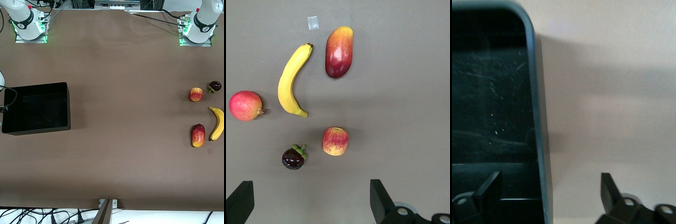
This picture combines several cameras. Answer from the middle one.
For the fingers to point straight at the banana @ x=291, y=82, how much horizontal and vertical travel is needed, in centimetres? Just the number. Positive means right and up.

(-7.5, 10.1)

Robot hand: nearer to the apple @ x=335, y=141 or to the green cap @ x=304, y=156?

apple

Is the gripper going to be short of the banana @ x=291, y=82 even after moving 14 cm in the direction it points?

Yes.

